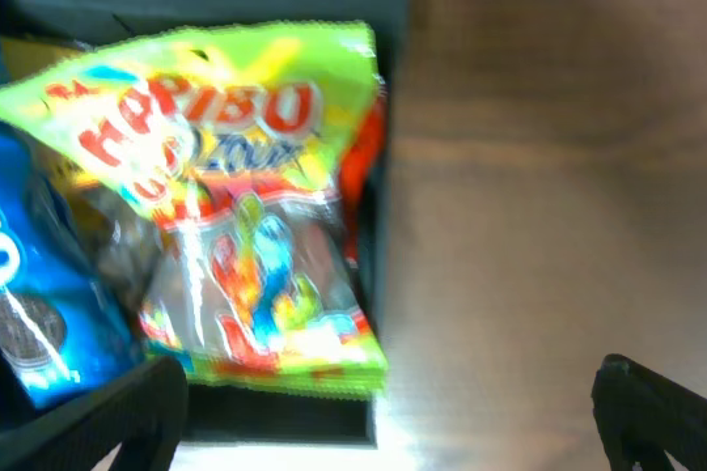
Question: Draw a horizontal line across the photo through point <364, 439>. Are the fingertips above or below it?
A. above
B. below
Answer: A.

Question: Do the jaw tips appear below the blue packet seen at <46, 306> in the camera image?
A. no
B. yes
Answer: B.

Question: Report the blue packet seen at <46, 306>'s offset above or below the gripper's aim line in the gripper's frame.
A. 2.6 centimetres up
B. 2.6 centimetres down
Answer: B.

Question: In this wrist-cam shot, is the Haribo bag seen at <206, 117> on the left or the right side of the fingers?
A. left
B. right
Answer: A.

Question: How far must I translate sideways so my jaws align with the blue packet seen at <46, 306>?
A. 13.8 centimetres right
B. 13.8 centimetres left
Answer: B.

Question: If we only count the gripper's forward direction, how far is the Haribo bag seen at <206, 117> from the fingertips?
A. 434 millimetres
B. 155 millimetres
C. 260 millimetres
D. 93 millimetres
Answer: D.

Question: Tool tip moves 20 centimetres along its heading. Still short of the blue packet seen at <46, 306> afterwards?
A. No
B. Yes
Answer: A.

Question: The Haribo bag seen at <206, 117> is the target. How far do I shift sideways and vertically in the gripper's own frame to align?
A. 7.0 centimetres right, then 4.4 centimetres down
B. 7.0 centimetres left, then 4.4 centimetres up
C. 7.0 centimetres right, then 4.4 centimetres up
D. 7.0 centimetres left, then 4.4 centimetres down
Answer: B.

